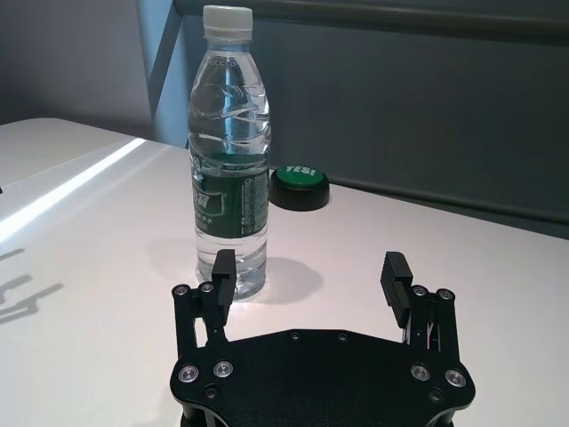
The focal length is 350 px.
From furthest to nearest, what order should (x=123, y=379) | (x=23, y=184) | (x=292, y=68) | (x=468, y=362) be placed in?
(x=292, y=68)
(x=23, y=184)
(x=468, y=362)
(x=123, y=379)

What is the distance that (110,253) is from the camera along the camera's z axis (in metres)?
0.362

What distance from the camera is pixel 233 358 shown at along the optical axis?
108mm

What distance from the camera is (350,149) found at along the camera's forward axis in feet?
3.383

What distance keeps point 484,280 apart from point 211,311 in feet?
1.066

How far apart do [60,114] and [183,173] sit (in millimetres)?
449

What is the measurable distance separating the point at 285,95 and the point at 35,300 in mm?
852

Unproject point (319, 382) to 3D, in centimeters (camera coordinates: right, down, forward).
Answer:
(1.0, 4.8, 10.1)

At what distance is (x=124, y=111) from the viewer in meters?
0.718

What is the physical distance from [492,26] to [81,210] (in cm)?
70.6

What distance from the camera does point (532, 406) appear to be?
24.4 cm

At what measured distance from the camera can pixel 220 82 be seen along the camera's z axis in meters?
0.227

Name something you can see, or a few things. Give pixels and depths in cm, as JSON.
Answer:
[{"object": "bottle", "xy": [229, 168], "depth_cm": 24.8}, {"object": "button", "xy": [300, 185], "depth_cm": 45.0}]

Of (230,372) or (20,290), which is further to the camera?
(20,290)

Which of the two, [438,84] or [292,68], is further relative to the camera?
[292,68]

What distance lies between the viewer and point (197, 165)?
0.255m

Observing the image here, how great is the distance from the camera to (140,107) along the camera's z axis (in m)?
0.701

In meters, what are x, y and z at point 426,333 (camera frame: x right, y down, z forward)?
(0.053, 0.044, 0.133)
